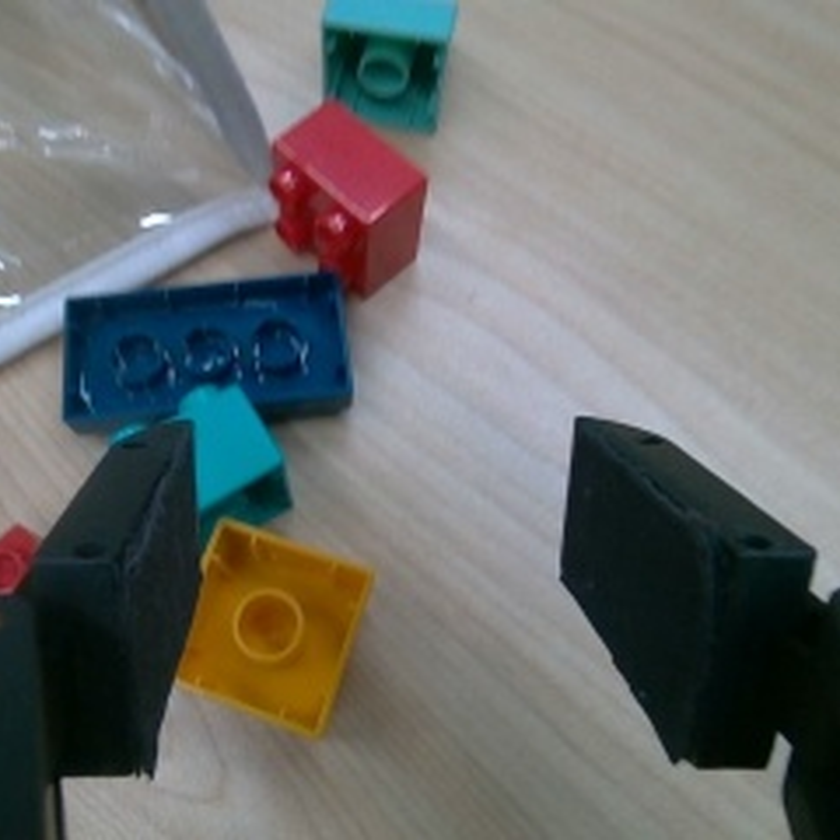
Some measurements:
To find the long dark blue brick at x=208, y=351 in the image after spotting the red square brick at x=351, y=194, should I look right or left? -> Left
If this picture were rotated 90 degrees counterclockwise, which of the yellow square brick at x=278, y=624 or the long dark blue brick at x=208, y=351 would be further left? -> The long dark blue brick
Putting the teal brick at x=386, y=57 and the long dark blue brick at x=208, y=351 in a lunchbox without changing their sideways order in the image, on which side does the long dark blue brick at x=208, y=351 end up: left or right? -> Left
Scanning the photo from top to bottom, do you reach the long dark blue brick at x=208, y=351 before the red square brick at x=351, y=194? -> No
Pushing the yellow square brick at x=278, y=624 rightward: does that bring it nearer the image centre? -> Yes
